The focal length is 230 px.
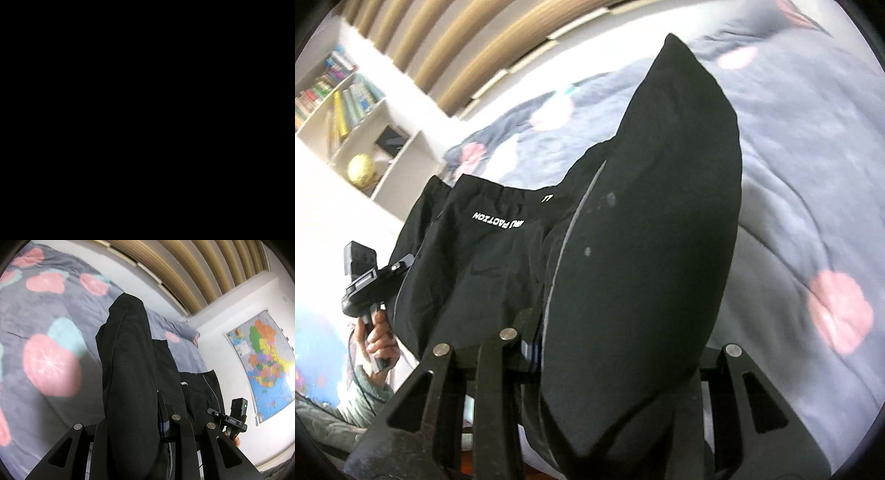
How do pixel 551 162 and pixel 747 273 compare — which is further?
pixel 551 162

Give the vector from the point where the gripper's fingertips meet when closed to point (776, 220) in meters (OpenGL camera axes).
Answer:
(0.250, 0.059, -0.097)

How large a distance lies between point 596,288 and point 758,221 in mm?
288

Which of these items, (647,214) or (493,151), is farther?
(493,151)

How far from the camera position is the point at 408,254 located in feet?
0.89

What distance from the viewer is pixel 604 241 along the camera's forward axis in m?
0.07

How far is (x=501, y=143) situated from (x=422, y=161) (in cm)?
68.5

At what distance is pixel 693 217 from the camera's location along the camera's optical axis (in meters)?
0.07

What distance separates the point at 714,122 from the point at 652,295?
8.3cm

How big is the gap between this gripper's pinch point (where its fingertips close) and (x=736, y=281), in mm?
208

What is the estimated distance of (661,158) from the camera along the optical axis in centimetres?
7.8

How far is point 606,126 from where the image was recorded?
0.57 meters

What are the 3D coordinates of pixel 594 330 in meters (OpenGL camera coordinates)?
(0.002, -0.028, -0.066)

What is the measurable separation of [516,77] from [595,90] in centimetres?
37.3

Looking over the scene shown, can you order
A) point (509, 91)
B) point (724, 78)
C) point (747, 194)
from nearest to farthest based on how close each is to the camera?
point (747, 194) → point (724, 78) → point (509, 91)

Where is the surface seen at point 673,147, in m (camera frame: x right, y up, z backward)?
(0.033, 0.035, -0.079)

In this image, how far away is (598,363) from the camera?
6.2 centimetres

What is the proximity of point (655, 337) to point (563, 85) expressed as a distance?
38.50 inches

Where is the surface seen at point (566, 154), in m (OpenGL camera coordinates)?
(-0.061, 0.231, -0.610)

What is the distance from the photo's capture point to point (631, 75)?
1.934 feet

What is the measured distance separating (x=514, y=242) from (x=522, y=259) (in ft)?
0.08

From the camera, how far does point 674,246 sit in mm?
69

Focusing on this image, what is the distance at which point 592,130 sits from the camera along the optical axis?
60.2cm

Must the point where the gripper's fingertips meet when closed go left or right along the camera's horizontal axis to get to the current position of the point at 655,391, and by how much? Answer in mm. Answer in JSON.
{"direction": "right", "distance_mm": 20}

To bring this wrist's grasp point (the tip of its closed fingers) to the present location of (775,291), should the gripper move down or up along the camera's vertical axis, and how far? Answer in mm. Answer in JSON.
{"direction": "down", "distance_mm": 29}

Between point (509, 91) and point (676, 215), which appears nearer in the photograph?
point (676, 215)

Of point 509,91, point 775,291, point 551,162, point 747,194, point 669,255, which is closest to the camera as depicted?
point 669,255
